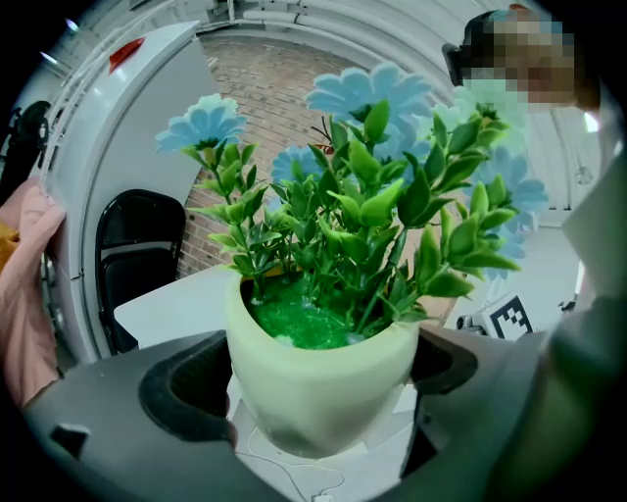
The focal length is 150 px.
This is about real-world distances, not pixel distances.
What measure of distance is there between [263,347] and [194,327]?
0.396 metres

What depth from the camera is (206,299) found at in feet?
1.352

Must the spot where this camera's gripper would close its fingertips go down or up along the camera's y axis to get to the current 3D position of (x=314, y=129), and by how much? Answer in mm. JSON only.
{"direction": "up", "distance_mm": 756}

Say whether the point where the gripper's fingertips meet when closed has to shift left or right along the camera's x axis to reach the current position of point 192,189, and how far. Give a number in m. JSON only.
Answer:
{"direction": "left", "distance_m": 0.697}

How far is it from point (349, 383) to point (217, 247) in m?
0.865

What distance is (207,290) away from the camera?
45.7 centimetres

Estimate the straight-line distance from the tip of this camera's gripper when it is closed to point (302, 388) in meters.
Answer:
0.064

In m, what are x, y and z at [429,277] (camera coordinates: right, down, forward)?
(0.059, 0.013, 0.065)

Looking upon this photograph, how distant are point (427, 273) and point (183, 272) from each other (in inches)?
41.45

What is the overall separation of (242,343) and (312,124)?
1.013 m

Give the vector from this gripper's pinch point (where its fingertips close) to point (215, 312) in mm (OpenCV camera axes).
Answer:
(-318, 131, 276)

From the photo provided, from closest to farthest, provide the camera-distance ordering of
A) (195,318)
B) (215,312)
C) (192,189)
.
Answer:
1. (195,318)
2. (215,312)
3. (192,189)

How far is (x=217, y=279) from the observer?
56.2 centimetres

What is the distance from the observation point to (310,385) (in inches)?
1.85

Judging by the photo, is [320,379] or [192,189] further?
[192,189]

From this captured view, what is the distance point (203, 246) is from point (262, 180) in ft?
1.584

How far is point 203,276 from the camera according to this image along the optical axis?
524 millimetres

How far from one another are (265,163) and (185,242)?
0.630 meters

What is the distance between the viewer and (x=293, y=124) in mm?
684

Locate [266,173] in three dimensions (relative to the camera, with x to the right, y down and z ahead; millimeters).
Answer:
(-258, -420, 708)

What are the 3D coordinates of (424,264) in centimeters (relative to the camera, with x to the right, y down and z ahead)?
(5.7, 0.6, 6.7)

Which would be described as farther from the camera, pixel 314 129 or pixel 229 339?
pixel 314 129

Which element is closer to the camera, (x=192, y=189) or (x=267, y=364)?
(x=267, y=364)

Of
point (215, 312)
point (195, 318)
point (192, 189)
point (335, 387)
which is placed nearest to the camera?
point (335, 387)

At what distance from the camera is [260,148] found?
0.682 m

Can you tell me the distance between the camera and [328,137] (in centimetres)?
72.2

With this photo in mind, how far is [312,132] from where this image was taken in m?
0.706
